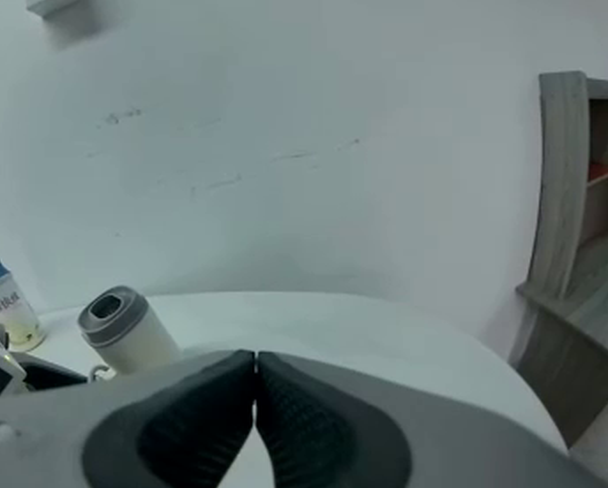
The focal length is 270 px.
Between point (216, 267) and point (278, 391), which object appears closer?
point (278, 391)

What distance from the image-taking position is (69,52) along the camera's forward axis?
0.266m

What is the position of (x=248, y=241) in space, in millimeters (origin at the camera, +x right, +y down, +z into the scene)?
(-100, -4, 476)

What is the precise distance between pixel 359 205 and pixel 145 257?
1.357 feet

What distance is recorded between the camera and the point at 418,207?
55.4cm

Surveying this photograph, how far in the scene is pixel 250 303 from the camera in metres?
0.399

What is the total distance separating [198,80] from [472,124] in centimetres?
56.8

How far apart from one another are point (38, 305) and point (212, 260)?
0.414m

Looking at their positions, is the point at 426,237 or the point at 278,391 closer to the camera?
the point at 278,391

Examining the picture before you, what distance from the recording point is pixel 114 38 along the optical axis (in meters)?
0.284

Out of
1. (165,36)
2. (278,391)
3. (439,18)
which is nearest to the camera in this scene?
(278,391)

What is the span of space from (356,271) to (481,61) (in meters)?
0.548

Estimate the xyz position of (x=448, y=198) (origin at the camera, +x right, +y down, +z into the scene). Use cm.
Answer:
(32.3, -9.5, 57.0)

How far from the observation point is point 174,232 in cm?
43.1

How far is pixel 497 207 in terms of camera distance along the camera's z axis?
2.075 ft

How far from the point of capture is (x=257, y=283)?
0.510 m

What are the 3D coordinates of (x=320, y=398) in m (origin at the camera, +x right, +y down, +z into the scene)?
(0.006, 0.046, 0.075)

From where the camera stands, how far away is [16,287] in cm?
29.7

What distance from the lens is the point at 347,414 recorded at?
2.65 inches

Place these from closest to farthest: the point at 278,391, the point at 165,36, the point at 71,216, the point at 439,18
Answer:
the point at 278,391 → the point at 165,36 → the point at 71,216 → the point at 439,18

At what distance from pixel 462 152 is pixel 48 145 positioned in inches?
32.24

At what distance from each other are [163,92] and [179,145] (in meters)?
0.091
